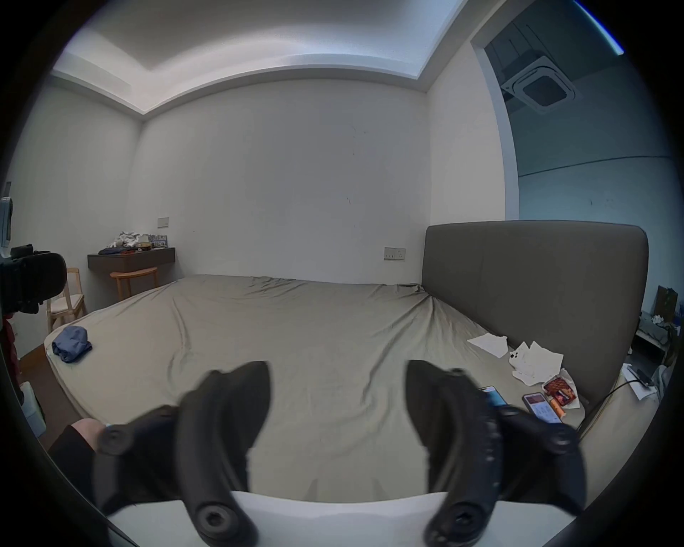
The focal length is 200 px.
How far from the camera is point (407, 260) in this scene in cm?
159.5

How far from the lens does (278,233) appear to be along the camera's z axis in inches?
59.77

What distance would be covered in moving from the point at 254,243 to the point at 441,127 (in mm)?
1785

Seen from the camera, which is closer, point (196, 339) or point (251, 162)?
point (196, 339)

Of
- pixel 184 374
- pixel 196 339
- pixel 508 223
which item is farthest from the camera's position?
pixel 508 223

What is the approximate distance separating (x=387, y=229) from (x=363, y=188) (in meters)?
0.37

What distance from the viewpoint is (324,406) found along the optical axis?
391mm

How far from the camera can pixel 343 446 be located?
0.938 ft

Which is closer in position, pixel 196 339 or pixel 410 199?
pixel 196 339

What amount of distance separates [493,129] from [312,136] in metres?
1.31

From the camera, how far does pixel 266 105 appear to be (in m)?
1.30

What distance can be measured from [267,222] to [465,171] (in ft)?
4.81

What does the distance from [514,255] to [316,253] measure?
4.250ft

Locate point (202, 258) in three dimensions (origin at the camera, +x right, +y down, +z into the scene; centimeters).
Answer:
(-123.9, -13.7, 152.3)

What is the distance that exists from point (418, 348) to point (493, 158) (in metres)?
1.00

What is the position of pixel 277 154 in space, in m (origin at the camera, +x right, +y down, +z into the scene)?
(-0.522, -0.967, 1.402)

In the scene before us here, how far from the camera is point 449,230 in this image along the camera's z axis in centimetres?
114.5

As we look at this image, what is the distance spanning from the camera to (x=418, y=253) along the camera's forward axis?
5.207ft

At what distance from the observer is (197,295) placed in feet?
3.29

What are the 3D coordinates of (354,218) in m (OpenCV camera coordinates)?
(0.093, -0.430, 1.522)

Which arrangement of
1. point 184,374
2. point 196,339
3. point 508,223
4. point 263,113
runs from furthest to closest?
point 263,113 → point 508,223 → point 196,339 → point 184,374

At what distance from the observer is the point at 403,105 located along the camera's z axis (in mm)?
1347
